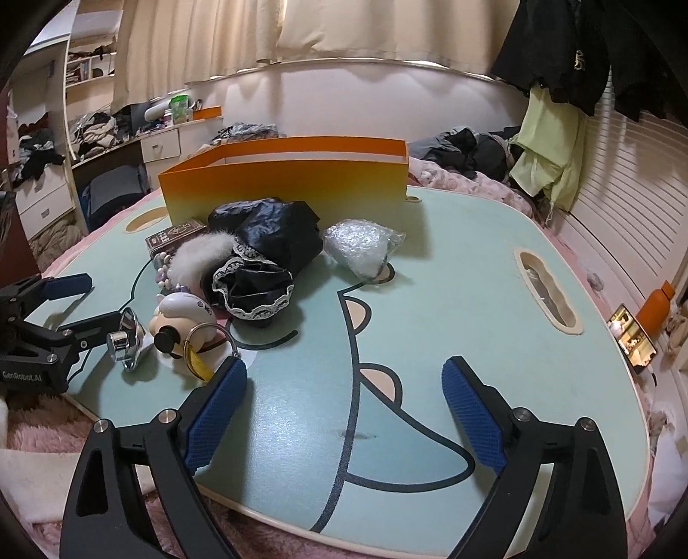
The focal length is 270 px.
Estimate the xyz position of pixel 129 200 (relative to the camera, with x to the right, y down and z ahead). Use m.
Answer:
(-1.382, -0.573, 1.239)

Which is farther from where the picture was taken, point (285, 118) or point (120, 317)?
point (285, 118)

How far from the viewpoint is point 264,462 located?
0.087 meters

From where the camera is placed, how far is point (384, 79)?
103.9 cm

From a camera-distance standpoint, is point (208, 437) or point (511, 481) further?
point (208, 437)

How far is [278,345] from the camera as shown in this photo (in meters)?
0.136

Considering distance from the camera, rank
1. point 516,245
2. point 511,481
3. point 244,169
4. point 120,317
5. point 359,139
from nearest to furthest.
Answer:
point 511,481 < point 120,317 < point 244,169 < point 516,245 < point 359,139

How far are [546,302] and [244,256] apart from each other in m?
0.222

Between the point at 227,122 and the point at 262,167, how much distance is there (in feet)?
5.404

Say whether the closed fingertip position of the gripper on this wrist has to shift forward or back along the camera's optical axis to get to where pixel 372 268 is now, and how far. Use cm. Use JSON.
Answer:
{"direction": "forward", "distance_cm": 4.1}

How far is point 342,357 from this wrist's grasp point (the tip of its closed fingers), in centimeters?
0.3

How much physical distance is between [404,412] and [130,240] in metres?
0.335

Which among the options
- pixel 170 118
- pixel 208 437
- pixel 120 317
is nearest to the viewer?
pixel 208 437

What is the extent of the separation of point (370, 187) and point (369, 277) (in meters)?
0.068

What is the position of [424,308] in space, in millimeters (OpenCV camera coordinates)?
(51, 12, 160)

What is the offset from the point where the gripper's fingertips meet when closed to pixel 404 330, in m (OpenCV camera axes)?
(0.034, -0.013, 0.017)

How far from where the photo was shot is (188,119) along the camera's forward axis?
1104 millimetres

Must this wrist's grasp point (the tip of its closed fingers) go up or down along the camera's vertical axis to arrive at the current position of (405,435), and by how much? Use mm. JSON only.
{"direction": "down", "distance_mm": 25}

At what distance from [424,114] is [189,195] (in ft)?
4.364

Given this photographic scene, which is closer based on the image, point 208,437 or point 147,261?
point 208,437

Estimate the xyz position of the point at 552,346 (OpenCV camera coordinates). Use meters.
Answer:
(0.136, 0.037, 0.130)

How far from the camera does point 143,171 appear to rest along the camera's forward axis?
1.236 meters

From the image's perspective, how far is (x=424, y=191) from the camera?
1.035 feet

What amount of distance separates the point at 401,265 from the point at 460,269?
0.048 metres

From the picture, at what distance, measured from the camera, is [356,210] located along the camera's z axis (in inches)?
7.84

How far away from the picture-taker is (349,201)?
0.195 metres

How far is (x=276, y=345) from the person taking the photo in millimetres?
137
